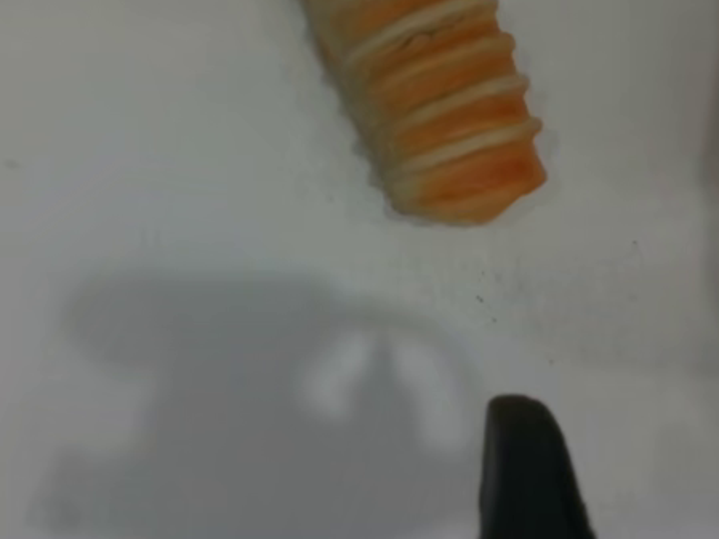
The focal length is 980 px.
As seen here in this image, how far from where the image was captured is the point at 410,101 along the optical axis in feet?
1.022

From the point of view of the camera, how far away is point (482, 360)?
356 mm

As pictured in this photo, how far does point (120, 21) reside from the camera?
348 millimetres

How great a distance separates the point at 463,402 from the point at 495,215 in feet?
0.233

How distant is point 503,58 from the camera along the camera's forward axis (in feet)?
1.059

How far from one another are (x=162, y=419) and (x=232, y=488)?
34 millimetres

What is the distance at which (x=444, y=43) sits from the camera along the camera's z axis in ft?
1.026

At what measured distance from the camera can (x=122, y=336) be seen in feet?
1.106

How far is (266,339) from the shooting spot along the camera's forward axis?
0.345 m

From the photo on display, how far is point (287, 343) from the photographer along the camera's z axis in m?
0.346

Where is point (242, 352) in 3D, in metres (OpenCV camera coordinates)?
(-0.041, 0.029, 0.343)

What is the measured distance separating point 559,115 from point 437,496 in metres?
0.148

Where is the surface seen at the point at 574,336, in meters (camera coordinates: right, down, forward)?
(0.079, 0.025, 0.362)

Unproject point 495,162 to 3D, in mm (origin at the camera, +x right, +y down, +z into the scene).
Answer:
(44, -35, 318)

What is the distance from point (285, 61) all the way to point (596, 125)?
0.392 ft

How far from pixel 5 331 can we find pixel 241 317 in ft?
0.259

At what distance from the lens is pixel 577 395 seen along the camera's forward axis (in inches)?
14.16

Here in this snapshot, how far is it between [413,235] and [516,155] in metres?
0.053
